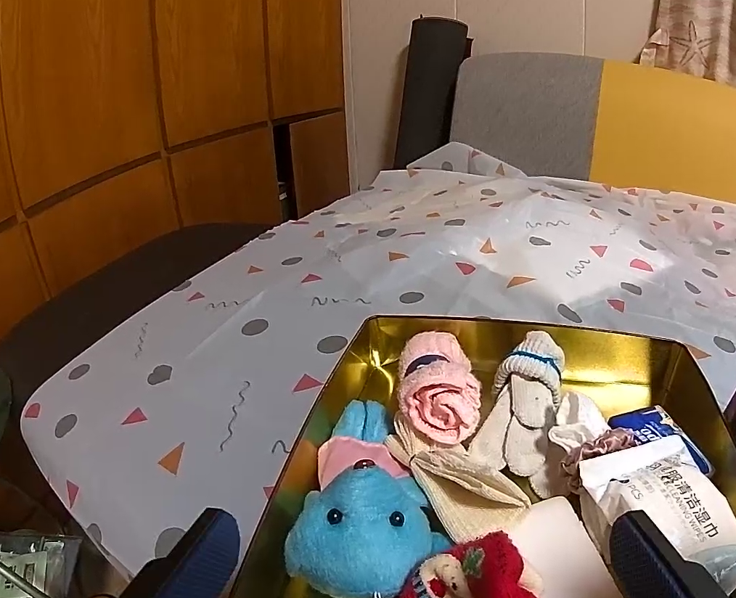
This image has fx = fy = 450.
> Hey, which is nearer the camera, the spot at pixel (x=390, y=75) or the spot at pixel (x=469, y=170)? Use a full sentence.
In this photo, of the spot at pixel (x=390, y=75) and the spot at pixel (x=469, y=170), the one closer to the camera is the spot at pixel (x=469, y=170).
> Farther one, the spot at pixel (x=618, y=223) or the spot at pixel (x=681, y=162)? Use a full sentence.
From the camera's viewpoint, the farther of the spot at pixel (x=618, y=223) and the spot at pixel (x=681, y=162) is the spot at pixel (x=681, y=162).
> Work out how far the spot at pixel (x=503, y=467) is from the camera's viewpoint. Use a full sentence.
From the lens, the spot at pixel (x=503, y=467) is about 25.9 cm away.
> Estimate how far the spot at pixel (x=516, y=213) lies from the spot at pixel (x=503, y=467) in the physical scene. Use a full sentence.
The spot at pixel (x=503, y=467) and the spot at pixel (x=516, y=213) are 47.8 cm apart.
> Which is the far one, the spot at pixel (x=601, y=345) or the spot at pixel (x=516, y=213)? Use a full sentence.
Of the pair the spot at pixel (x=601, y=345) and the spot at pixel (x=516, y=213), the one farther out is the spot at pixel (x=516, y=213).
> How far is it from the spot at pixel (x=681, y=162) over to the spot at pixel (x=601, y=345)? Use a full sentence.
The spot at pixel (x=681, y=162) and the spot at pixel (x=601, y=345) sit about 79.8 cm from each other.
